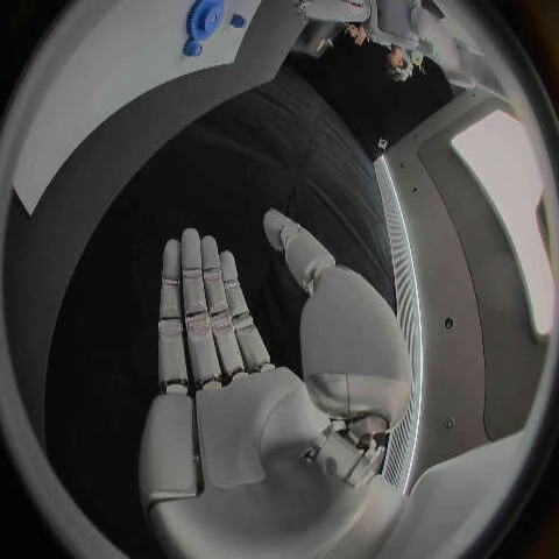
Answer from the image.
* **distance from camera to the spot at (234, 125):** 76.8 cm.
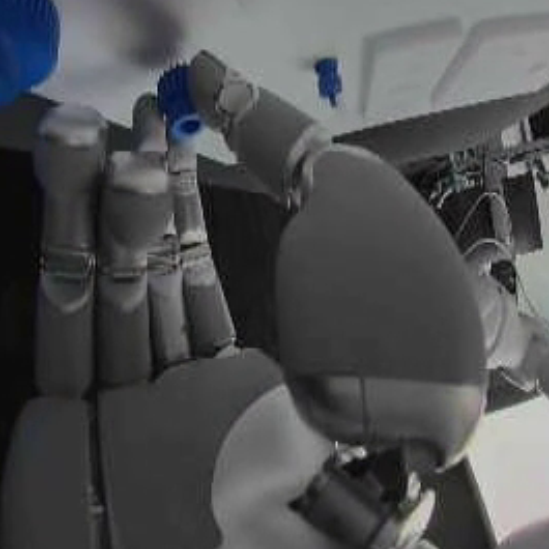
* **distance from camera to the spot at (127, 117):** 14.8 cm.
